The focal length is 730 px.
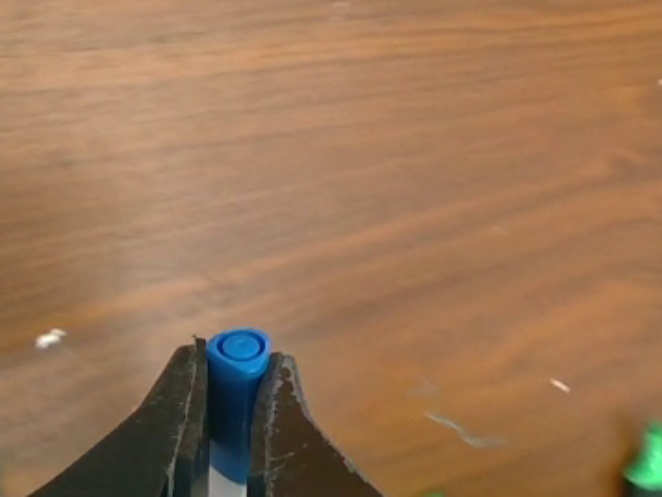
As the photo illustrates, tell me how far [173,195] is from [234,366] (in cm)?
11.2

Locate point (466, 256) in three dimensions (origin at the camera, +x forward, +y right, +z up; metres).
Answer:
(0.286, 0.052, -0.003)

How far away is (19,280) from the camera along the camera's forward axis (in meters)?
0.210

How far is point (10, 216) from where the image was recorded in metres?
0.207

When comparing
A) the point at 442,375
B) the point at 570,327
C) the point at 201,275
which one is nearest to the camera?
the point at 201,275

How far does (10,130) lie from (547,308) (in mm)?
220

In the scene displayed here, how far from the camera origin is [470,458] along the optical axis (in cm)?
30.0

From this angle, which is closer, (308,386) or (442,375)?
(308,386)

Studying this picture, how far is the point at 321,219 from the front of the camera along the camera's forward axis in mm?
255

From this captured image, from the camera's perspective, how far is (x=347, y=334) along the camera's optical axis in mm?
266

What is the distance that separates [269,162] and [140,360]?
3.08 inches

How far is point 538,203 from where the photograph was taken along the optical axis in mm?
299

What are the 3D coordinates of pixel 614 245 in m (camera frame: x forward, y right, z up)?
(0.322, 0.122, 0.001)

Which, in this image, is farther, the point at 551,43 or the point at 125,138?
the point at 551,43

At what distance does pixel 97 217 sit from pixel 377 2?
12.2 centimetres

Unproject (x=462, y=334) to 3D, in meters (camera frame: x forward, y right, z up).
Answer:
(0.290, 0.051, -0.034)

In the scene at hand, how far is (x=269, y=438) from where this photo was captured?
0.097 metres

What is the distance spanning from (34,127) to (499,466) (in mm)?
227

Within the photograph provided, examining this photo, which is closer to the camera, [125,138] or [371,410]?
[125,138]

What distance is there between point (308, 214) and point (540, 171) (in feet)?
0.341

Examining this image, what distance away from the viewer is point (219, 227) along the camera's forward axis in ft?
0.779

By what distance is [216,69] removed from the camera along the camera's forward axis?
0.230 m

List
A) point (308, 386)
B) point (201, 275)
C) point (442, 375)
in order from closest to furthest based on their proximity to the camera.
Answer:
point (201, 275) → point (308, 386) → point (442, 375)
